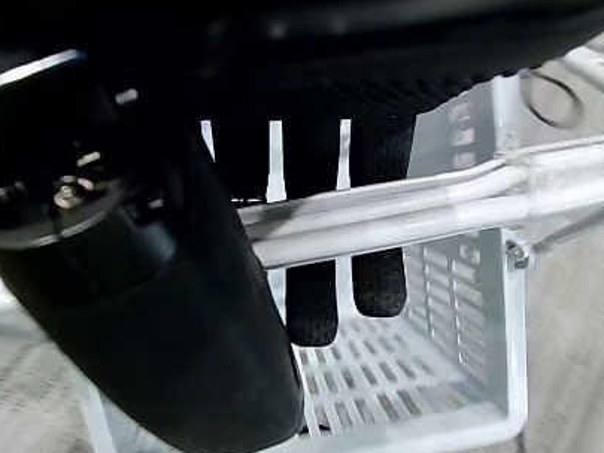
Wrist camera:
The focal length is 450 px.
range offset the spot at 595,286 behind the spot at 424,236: 61.8 cm
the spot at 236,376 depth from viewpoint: 7.8 cm
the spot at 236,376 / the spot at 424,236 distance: 5.8 cm
